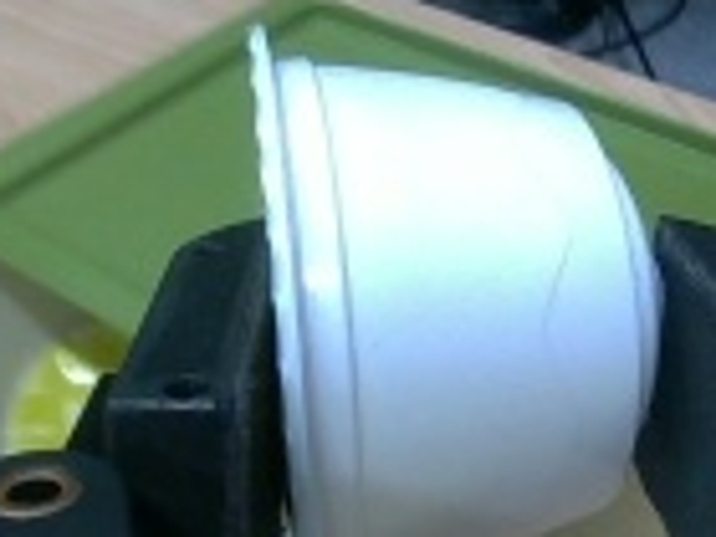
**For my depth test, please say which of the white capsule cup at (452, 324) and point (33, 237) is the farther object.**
point (33, 237)

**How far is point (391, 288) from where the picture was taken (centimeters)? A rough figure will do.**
~9 centimeters

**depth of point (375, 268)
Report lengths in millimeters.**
~86 millimeters

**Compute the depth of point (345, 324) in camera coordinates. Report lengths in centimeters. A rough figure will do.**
~8 centimeters

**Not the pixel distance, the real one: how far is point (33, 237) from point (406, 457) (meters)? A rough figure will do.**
~0.15 meters

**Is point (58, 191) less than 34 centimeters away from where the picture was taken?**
yes

